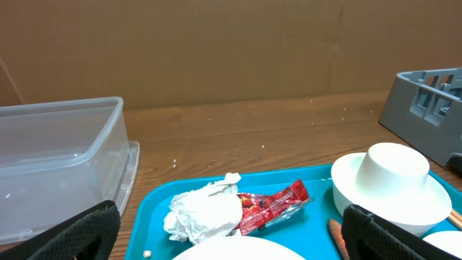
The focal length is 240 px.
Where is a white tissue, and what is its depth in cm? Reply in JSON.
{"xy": [204, 216], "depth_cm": 25.2}
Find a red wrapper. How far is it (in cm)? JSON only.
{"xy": [267, 209], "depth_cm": 28.0}
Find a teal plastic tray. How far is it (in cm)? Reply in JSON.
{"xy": [300, 233], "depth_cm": 27.1}
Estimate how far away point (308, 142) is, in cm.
44.2
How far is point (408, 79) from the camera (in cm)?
46.0
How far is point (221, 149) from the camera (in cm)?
43.5
